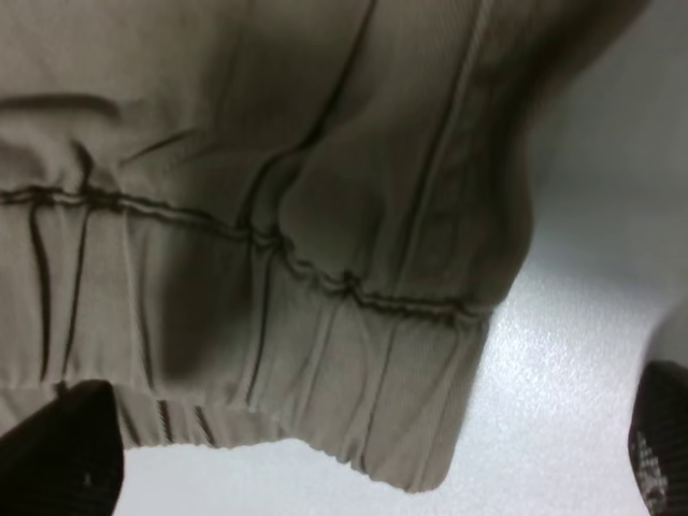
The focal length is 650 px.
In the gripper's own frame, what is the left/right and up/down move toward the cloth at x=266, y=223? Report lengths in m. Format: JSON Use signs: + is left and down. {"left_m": 0.019, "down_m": -0.035}
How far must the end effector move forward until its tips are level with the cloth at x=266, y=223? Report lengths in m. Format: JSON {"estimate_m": 0.013}
